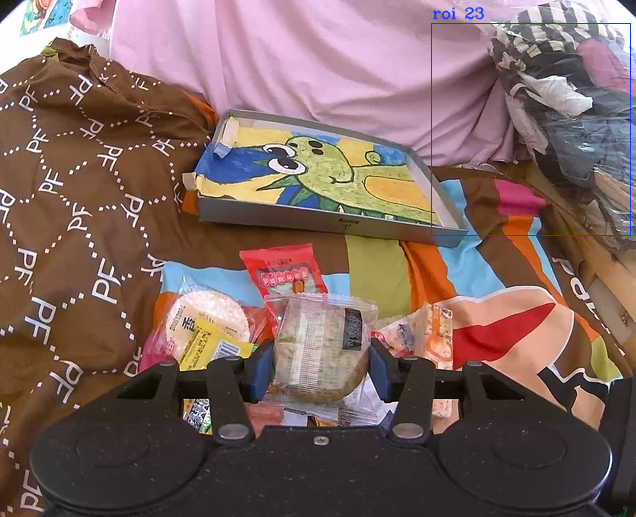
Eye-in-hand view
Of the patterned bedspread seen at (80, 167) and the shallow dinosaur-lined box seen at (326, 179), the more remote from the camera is the shallow dinosaur-lined box.
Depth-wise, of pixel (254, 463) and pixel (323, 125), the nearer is pixel (254, 463).
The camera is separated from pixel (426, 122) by 19.6 inches.
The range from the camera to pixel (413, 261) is 13.9 inches.
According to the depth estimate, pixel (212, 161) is 13.0 inches from the camera.
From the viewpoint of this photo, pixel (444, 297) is 13.0 inches away.
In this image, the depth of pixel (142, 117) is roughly 10.7 inches.
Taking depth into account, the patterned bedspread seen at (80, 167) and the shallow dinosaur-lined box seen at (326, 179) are 12.7 inches apart.
